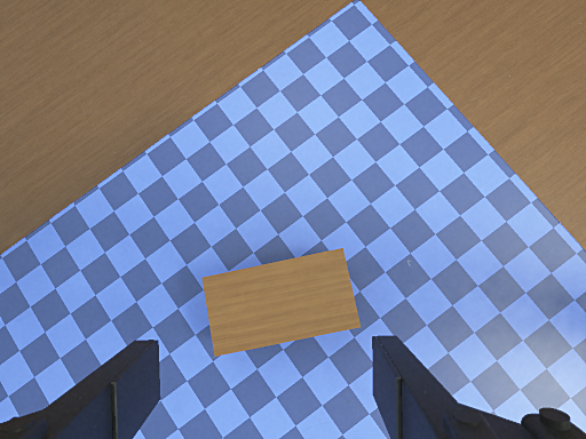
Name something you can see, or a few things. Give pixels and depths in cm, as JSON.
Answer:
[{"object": "block", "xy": [279, 302], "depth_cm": 28.8}]

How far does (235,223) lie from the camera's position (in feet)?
1.170

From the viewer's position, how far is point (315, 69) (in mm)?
376

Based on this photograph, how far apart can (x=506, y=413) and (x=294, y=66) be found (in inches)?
14.43

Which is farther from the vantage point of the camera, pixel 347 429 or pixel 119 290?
pixel 119 290

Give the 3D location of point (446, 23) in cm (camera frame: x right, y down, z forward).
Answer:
(44.7, -56.9, 109.5)

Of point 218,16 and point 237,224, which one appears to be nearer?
point 237,224

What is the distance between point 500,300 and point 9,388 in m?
0.450

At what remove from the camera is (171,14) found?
116.1cm

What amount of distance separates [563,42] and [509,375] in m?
1.132

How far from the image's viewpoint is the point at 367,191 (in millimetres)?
353

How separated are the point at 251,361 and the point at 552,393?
0.839ft

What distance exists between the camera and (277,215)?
0.355m

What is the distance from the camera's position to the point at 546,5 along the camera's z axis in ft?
3.553

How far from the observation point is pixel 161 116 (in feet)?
3.641

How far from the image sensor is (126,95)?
3.701ft

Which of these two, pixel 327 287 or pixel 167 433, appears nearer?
pixel 327 287

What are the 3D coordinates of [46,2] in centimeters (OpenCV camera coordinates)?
(-78.2, -68.8, 119.7)
